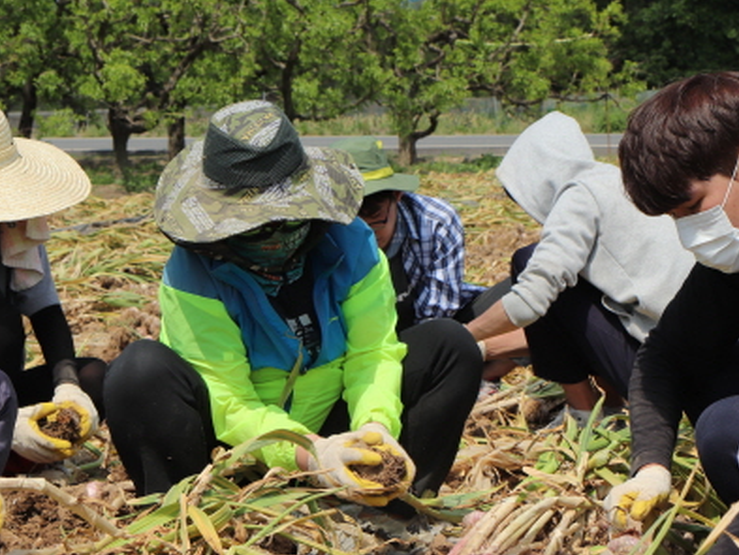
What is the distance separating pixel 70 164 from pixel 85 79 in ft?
28.9

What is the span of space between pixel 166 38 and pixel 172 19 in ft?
0.73

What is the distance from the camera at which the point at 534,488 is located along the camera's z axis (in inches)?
97.2

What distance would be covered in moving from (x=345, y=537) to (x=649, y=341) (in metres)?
0.72

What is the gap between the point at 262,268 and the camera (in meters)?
2.42

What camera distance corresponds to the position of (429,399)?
254 centimetres

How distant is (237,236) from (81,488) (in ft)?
2.76

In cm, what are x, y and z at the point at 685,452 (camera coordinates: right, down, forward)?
(72, 40, 266)

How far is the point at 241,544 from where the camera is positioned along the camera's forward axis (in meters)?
2.03

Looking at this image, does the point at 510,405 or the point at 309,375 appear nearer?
the point at 309,375

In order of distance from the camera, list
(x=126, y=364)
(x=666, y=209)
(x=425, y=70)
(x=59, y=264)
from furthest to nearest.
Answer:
(x=425, y=70) > (x=59, y=264) > (x=126, y=364) > (x=666, y=209)

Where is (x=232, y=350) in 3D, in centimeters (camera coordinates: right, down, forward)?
(-30, 16, 246)

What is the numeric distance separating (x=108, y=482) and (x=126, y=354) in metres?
0.57

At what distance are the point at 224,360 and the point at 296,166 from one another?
1.47 feet

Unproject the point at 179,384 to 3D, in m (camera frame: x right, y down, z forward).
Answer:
(-0.40, 0.23, 2.40)

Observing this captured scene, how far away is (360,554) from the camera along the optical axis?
213 centimetres

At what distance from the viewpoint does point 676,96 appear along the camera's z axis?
77.4 inches

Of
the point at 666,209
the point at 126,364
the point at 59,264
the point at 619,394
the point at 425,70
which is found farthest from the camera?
the point at 425,70

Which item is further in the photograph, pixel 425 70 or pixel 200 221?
pixel 425 70

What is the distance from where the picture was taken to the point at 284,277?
248cm

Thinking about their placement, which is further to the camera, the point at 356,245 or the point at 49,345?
the point at 49,345

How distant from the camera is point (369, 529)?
249 centimetres

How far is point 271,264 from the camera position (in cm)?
242
